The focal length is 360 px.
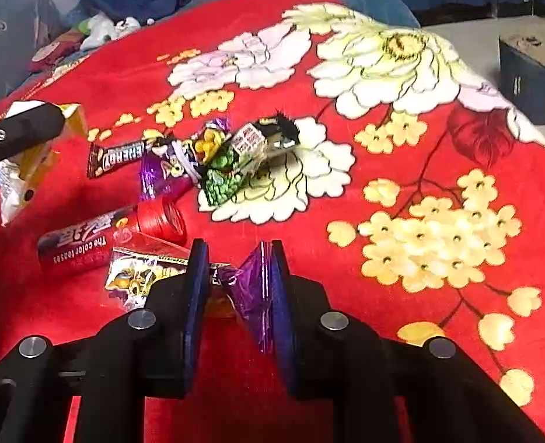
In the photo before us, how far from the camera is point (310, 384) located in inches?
2.78

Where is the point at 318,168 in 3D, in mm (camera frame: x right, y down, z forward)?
(30, -33, 227)

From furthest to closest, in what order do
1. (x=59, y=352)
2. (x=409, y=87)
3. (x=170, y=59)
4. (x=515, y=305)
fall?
(x=170, y=59), (x=409, y=87), (x=515, y=305), (x=59, y=352)

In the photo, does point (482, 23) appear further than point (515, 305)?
Yes

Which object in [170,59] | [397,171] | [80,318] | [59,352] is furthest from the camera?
[170,59]

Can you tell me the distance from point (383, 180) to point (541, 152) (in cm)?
10.5

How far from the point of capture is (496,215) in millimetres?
163

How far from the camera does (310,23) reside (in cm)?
34.8

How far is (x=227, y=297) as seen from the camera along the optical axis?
0.124 meters

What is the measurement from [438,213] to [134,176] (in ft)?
0.724

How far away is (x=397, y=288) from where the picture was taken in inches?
6.08

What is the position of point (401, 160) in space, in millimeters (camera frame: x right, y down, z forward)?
(83, -36, 215)

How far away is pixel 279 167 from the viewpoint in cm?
23.5

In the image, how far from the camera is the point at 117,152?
0.280 metres

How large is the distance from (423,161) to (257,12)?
369mm

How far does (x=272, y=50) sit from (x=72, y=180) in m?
0.247

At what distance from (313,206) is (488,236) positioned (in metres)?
0.101

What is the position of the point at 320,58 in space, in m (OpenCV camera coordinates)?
(0.048, -0.150, 0.308)

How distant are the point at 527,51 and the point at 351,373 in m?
1.221

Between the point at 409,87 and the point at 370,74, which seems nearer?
the point at 409,87

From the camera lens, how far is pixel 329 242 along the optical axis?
184mm

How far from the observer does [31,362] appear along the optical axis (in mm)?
58

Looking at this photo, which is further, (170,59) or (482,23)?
(482,23)
